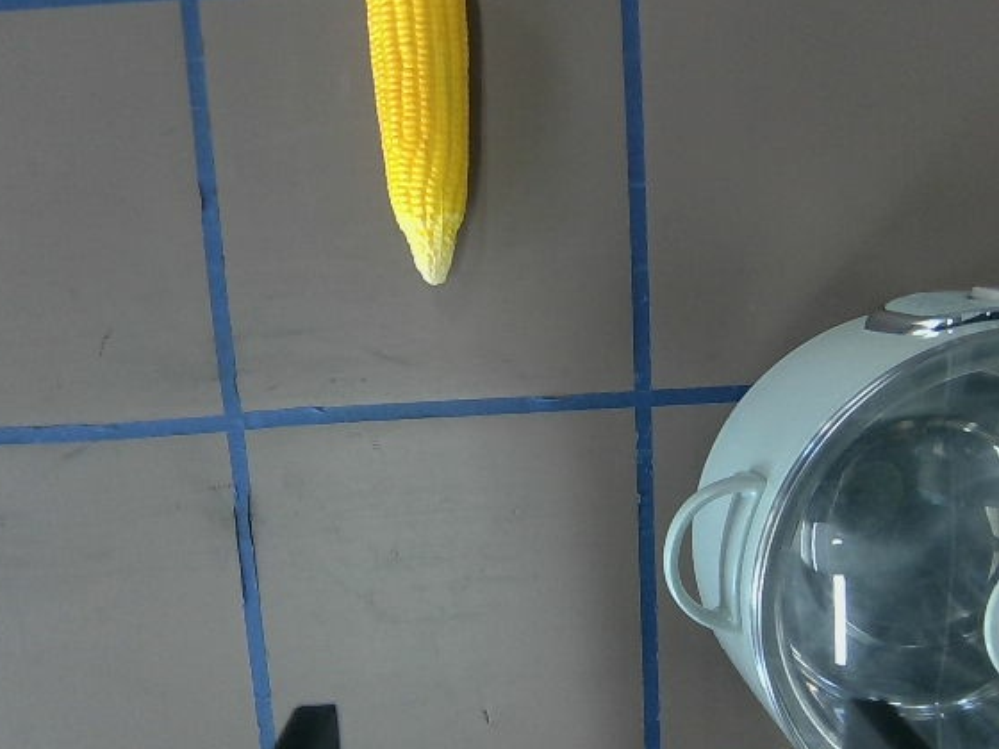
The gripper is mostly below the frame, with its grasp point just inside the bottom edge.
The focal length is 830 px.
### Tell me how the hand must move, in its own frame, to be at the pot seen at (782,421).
Right 10.9 cm; up 3.4 cm; forward 22.8 cm.

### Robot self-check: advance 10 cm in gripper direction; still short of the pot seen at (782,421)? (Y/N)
Y.

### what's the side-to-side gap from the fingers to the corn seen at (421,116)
Left 6.3 cm.

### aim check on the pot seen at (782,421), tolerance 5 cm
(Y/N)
N.

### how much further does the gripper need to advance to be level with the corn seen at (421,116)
About 27.8 cm.

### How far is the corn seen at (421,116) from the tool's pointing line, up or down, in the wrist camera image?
Up 18.5 cm.

